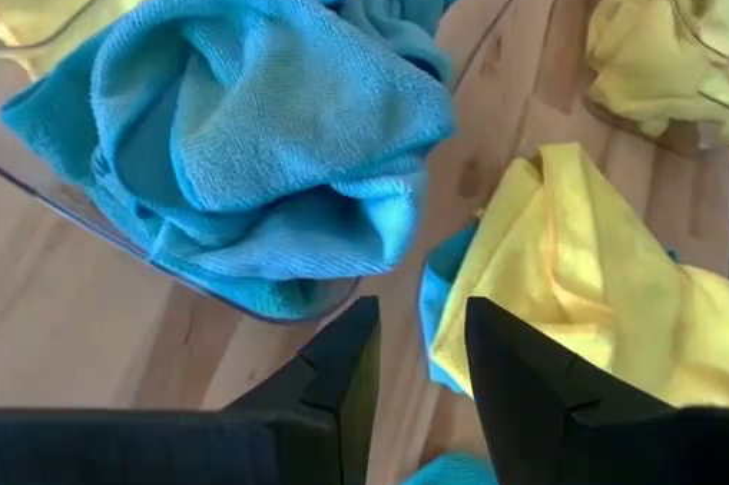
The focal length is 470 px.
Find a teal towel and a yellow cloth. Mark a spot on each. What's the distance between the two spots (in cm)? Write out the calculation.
Teal towel: at (241, 126), depth ≈ 17.1 cm
Yellow cloth: at (569, 262), depth ≈ 30.5 cm
Offset across the image ≈ 18.3 cm
Depth offset = 30.5 − 17.1 = 13.4 cm
Total distance = √(offset across the image² + depth offset²) = √(18.3² + 13.4²) = 22.7 cm
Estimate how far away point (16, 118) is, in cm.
18.4
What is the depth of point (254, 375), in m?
0.266
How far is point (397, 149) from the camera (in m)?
0.192
